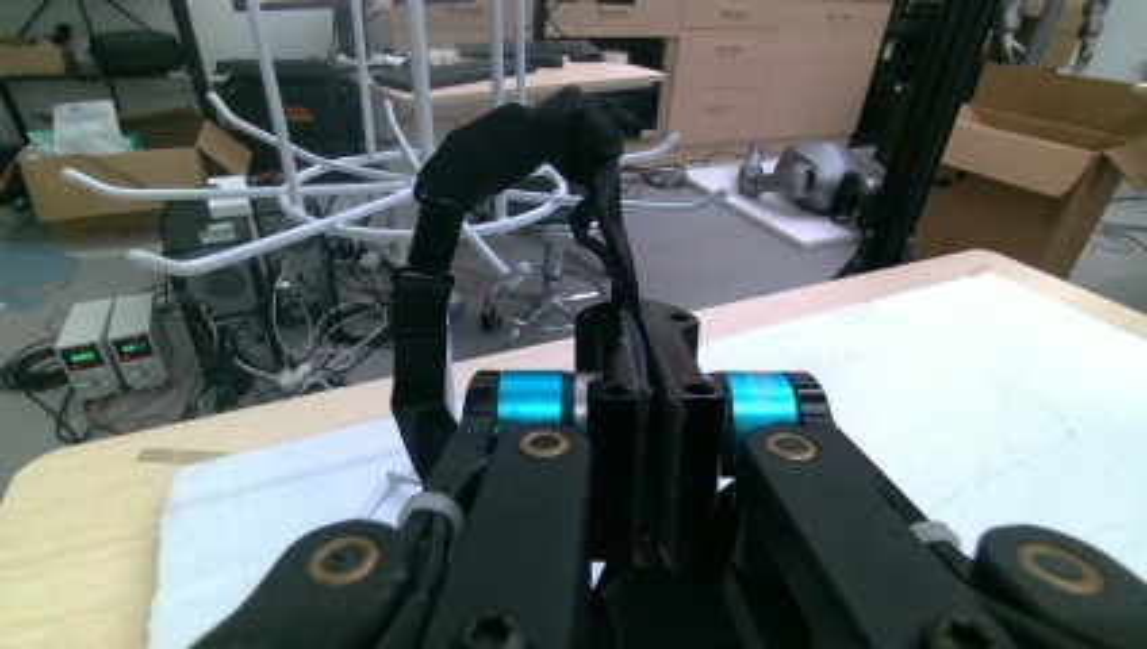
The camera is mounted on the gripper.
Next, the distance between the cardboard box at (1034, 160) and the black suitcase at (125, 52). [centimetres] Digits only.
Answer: 301.2
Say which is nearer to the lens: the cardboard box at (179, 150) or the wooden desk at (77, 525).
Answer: wooden desk
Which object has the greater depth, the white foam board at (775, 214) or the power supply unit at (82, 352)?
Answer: white foam board
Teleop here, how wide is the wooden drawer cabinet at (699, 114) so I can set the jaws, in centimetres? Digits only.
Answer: 26.2
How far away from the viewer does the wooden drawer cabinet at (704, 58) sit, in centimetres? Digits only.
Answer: 288.3
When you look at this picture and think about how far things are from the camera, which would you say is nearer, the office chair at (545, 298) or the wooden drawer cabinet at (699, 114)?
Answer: office chair
